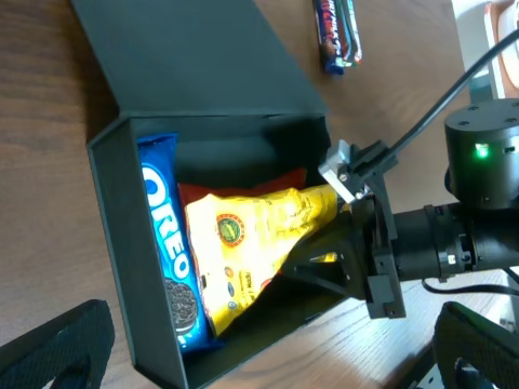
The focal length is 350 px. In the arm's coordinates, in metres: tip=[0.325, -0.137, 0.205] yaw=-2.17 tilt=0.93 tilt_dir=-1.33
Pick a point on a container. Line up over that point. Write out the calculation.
Container: pixel (122, 217)
Spot straight below the gripper: (69, 281)
Gap right in the picture: about 0.020 m
Gap up in the picture: about 0.045 m
Picture right, in the arm's axes = (cos(yaw), sin(yaw)) = (cos(-2.17), sin(-2.17)) = (-0.564, -0.826)
Picture up, in the arm's axes = (-sin(yaw), cos(yaw)) = (0.826, -0.564)
Move = gap right * picture right + gap up * picture up = 0.020 * (-0.564, -0.826) + 0.045 * (0.826, -0.564) = (0.026, -0.042) m
Target = tip + move = (0.325, -0.137) + (0.026, -0.042) = (0.351, -0.179) m
Length of the move = sqrt(0.026^2 + (-0.042)^2) = 0.049 m
Lined up to begin with (within 0.02 m)? 0.049 >= 0.02, so no
